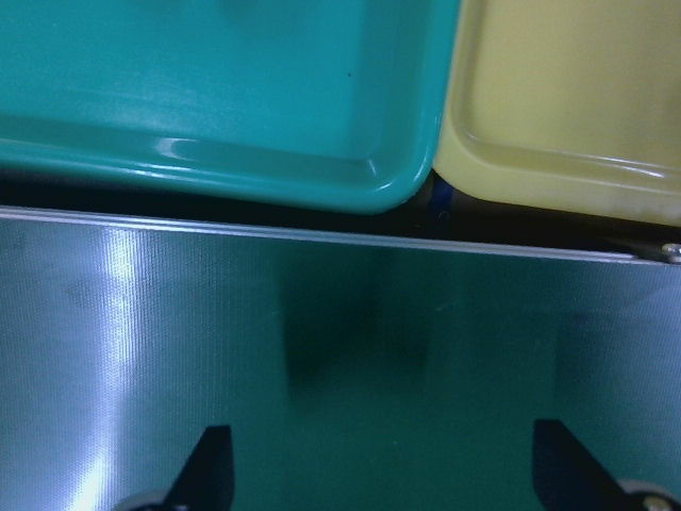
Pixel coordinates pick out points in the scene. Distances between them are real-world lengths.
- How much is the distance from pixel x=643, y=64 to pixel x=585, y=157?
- Approx. 1.8 inches.
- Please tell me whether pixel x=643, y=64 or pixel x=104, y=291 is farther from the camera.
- Pixel x=643, y=64.
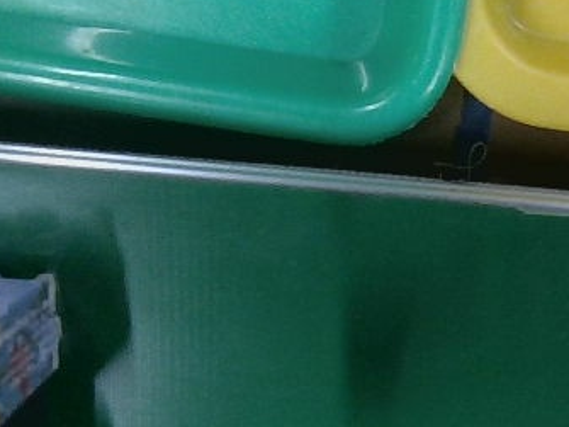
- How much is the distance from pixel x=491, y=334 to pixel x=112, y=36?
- Approx. 5.3 inches.
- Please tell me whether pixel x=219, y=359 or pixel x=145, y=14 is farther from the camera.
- Pixel x=145, y=14.
